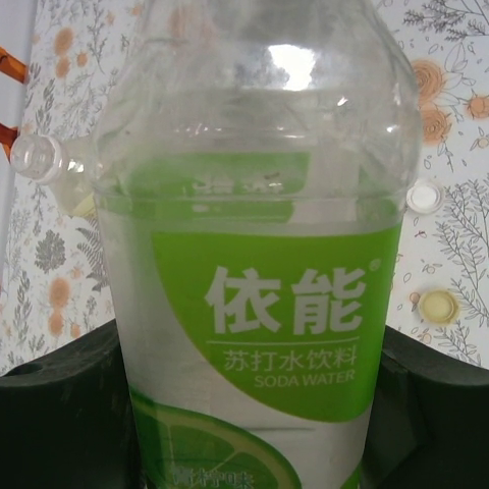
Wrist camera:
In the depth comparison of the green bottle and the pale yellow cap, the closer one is the green bottle.
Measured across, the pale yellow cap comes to 3 centimeters.
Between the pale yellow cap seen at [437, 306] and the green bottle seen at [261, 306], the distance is 31 centimeters.
